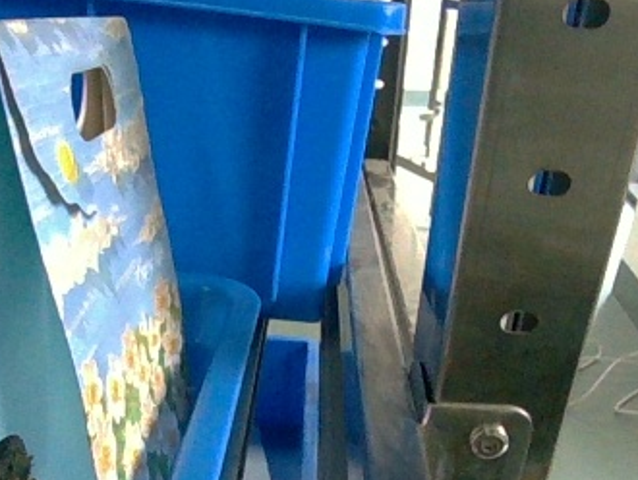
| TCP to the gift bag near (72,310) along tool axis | 9.2 cm |
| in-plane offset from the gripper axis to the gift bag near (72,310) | Left 6.6 cm and down 3.4 cm |
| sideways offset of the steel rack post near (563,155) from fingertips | Right 7.0 cm |
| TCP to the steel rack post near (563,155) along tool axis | 14.4 cm |
